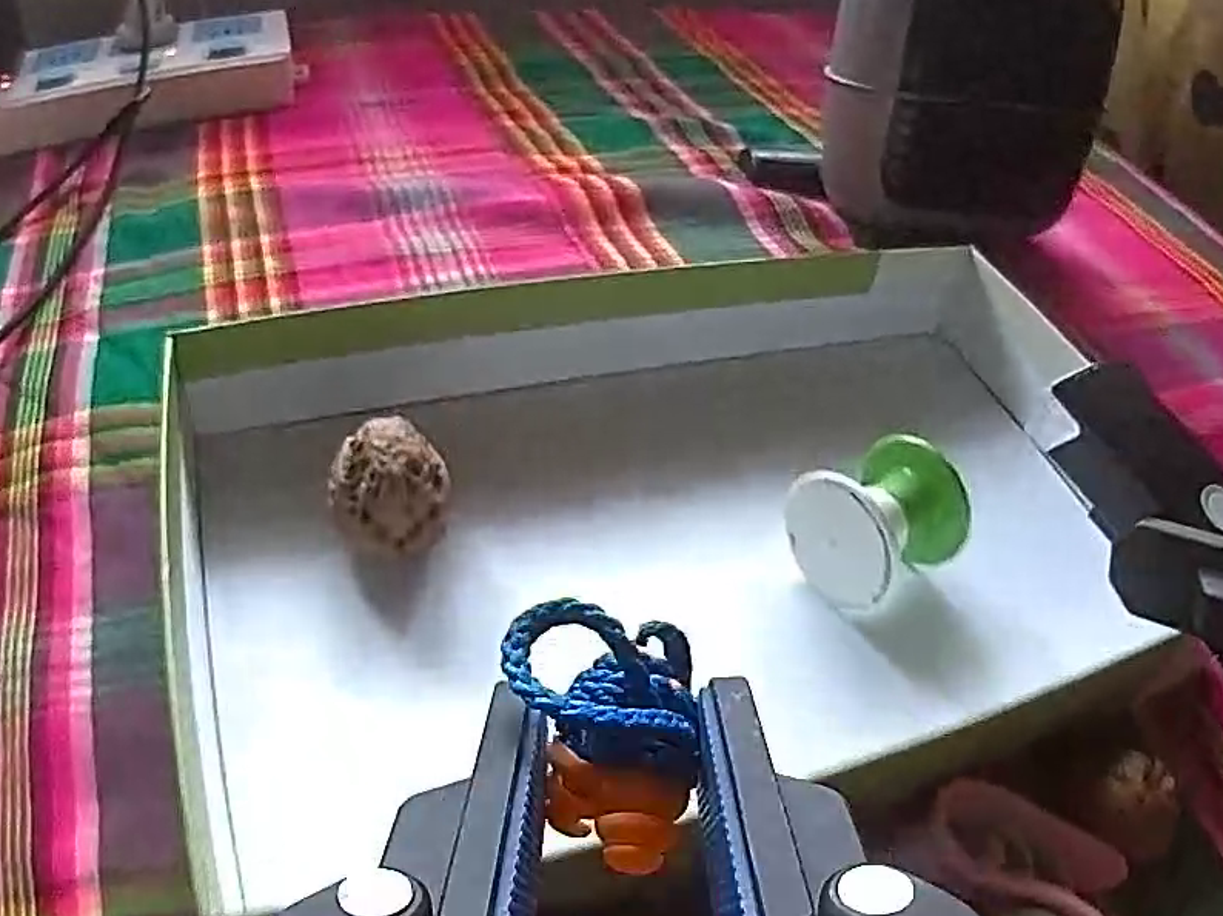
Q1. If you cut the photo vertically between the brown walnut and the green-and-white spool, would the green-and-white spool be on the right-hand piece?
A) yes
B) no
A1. A

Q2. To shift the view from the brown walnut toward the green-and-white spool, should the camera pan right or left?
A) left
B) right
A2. B

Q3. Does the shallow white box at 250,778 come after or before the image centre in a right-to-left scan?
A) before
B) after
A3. B

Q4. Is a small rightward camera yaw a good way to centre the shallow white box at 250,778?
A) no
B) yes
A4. A

